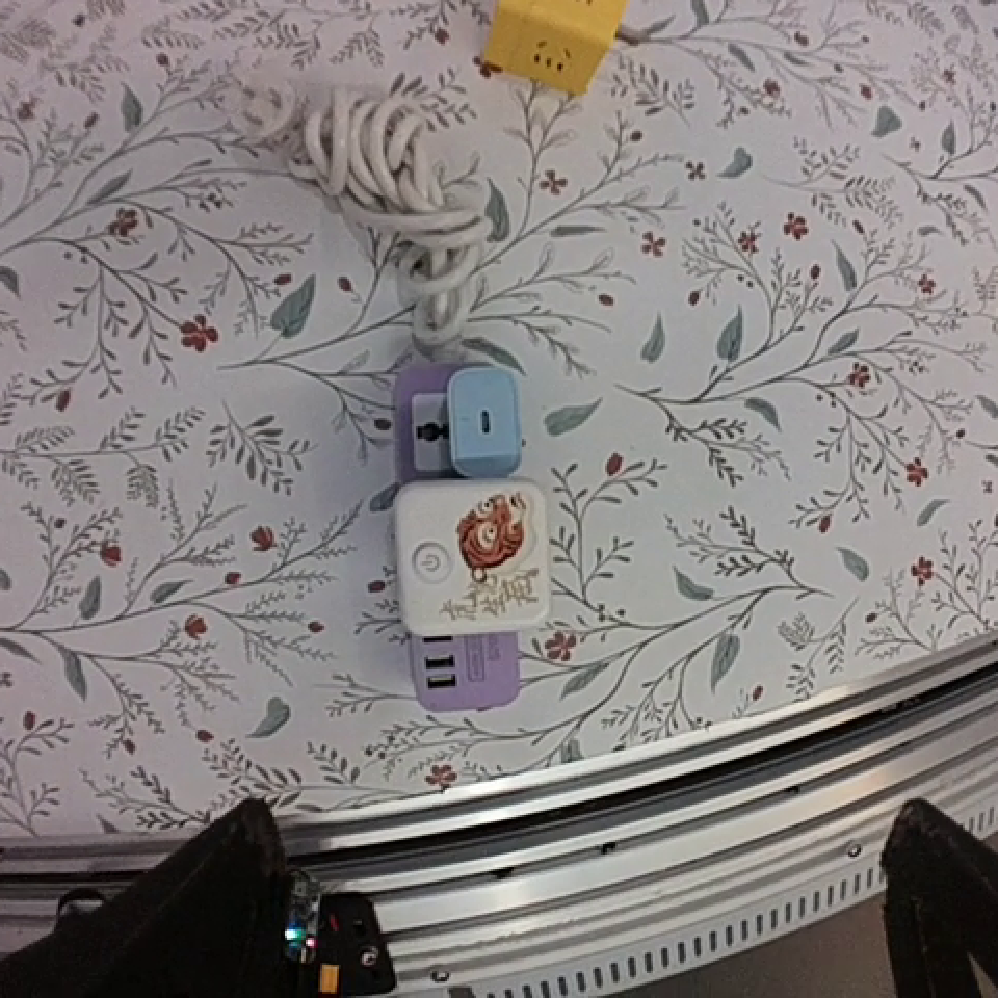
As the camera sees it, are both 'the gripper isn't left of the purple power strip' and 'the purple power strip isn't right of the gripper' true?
yes
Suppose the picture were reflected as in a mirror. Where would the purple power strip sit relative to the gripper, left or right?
right
